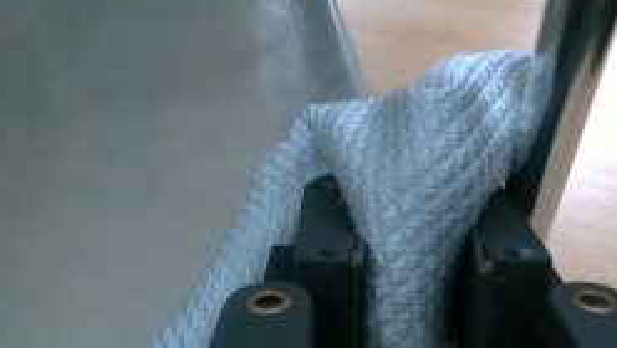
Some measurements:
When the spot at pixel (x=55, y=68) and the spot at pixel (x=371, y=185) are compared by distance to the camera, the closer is the spot at pixel (x=371, y=185).
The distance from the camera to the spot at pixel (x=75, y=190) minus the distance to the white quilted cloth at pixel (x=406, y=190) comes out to 6 inches.
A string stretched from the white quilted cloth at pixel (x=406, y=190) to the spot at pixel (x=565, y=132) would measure 1 inch.
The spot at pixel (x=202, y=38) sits 13 inches from the camera.
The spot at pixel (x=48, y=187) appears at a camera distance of 10 inches.
